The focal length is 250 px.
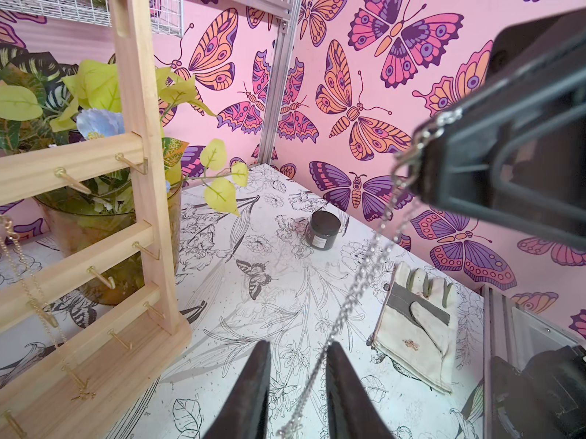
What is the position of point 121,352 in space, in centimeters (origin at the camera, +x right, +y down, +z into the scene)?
(-21.5, 15.6, 31.9)

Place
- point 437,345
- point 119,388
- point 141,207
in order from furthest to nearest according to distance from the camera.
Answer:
point 437,345 > point 119,388 > point 141,207

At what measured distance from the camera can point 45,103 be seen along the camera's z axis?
12.42 inches

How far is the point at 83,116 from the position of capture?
236 millimetres

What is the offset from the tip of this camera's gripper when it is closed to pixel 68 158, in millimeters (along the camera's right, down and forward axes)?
(-156, -88, 76)

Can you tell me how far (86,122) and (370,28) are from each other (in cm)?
59.7

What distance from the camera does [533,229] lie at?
0.073m

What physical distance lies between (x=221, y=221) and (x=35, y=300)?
39.0cm

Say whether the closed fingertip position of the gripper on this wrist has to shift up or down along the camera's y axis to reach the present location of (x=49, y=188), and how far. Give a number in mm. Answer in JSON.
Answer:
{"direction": "up", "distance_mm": 68}

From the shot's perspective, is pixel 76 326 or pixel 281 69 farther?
pixel 281 69

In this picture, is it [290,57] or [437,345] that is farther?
[290,57]

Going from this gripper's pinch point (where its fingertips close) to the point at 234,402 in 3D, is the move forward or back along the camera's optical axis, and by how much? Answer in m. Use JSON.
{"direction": "back", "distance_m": 0.029}

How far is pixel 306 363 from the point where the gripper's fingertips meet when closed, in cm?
31.9

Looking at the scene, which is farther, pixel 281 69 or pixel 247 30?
pixel 281 69

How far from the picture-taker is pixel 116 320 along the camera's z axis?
0.268 metres

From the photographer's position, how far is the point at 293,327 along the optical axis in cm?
41.3

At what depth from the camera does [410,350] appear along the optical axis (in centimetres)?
42.5

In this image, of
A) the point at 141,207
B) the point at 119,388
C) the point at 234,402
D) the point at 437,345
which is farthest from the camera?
the point at 437,345

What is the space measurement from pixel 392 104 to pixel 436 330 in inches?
18.87

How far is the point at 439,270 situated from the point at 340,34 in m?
0.610

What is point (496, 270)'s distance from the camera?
592 mm

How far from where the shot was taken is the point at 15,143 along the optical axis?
0.254m

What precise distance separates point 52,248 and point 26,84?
25.5 centimetres

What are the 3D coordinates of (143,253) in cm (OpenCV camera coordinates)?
(-17.3, 3.7, 29.1)

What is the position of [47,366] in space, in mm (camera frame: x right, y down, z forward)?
(-217, 122, 225)

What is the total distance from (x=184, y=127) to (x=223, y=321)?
0.437m

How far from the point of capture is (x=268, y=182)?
757mm
